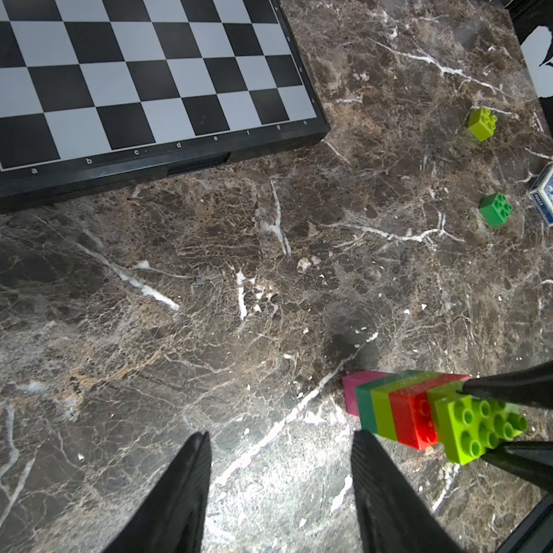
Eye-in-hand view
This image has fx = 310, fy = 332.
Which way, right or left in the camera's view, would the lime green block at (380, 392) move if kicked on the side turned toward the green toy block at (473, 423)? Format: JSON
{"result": "left"}
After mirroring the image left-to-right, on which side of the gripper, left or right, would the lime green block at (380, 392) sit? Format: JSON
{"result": "left"}
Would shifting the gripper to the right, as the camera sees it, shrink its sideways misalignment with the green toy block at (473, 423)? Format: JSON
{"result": "yes"}
